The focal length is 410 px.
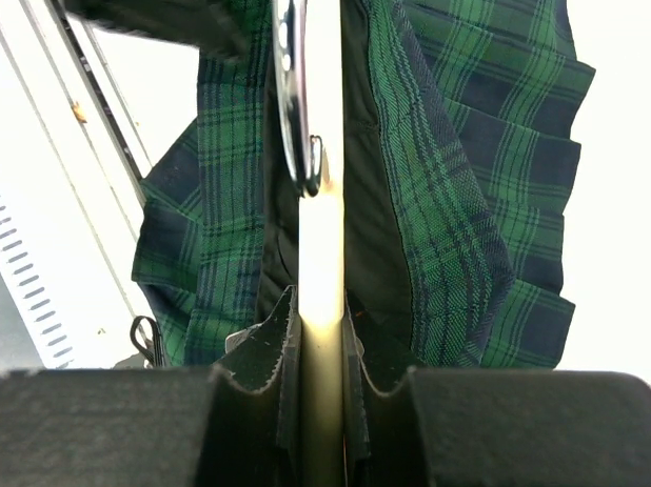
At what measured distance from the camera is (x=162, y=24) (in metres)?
0.202

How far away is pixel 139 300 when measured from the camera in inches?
13.93

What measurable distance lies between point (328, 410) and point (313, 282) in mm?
34

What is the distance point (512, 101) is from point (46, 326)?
456 mm

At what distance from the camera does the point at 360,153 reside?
0.695 ft

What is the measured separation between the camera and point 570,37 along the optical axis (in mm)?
383

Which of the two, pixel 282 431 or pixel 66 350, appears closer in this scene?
pixel 282 431

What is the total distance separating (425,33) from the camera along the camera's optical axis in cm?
34.2

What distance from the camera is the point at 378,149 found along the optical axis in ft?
0.679

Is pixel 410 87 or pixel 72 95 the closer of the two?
pixel 410 87

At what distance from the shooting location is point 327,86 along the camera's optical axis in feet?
0.390

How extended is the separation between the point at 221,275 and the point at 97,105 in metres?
0.207

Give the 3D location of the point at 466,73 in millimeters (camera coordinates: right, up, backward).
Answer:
(124, 151, -362)

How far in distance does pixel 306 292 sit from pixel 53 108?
1.189ft

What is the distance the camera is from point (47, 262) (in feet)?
1.149

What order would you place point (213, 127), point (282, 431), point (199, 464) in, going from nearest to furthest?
point (199, 464) < point (282, 431) < point (213, 127)

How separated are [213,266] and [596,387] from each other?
27.0 centimetres

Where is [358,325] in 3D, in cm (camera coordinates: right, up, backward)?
(0.8, -2.1, -10.5)

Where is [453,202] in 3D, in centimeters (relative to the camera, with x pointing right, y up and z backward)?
(6.0, 1.9, -19.3)

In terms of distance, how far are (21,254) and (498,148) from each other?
428 mm

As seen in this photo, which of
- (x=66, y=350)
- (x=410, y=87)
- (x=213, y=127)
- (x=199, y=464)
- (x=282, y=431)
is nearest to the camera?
(x=199, y=464)

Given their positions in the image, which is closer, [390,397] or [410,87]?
[390,397]

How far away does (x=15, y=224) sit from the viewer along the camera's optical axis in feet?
1.149
